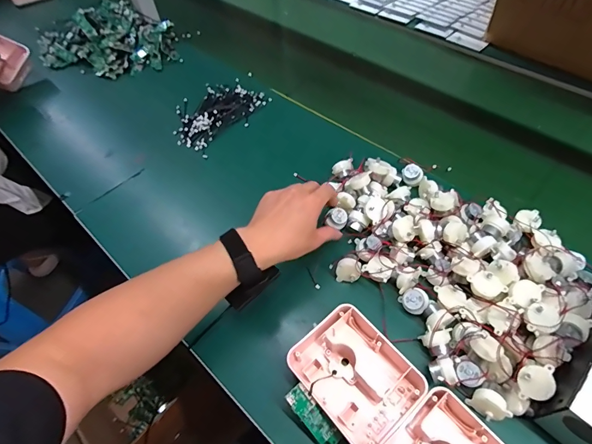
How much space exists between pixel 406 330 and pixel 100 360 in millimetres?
329

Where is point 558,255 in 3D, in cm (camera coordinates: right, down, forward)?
(32.7, 4.2, 42.0)

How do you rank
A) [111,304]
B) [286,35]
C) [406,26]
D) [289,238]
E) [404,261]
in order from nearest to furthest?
1. [111,304]
2. [289,238]
3. [404,261]
4. [406,26]
5. [286,35]

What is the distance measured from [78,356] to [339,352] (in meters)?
0.26

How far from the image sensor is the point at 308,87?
1.35 meters

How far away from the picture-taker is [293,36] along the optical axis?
123.5cm

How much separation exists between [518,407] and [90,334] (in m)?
0.42

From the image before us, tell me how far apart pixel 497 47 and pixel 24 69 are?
1.06 m

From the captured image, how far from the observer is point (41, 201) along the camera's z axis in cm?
85.5

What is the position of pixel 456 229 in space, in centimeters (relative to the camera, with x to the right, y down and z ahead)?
(21.1, 0.9, 45.1)

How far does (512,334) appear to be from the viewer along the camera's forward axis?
37.5cm

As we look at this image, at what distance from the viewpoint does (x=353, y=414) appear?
38.0cm

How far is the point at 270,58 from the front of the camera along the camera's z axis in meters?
1.32

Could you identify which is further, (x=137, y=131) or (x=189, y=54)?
(x=189, y=54)

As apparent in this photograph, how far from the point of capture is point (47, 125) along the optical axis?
0.77 meters

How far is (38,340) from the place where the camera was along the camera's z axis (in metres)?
0.34

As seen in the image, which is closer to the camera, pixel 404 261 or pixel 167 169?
pixel 404 261

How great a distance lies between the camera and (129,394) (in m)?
1.07

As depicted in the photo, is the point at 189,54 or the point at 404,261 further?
the point at 189,54

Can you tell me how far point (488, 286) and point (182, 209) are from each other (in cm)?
50.9

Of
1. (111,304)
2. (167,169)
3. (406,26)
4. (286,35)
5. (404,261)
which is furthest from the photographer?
(286,35)

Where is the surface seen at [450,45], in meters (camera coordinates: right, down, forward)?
(0.370, -0.424, 0.818)

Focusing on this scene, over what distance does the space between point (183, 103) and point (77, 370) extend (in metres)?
0.55
